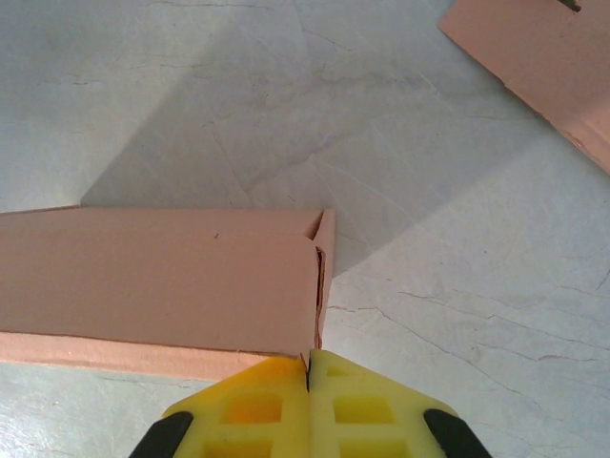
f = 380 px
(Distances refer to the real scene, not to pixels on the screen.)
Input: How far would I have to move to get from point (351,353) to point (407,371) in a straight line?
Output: roughly 3.3 centimetres
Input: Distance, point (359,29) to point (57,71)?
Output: Roughly 17.1 centimetres.
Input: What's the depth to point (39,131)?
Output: The camera is 21.8 centimetres from point (39,131).
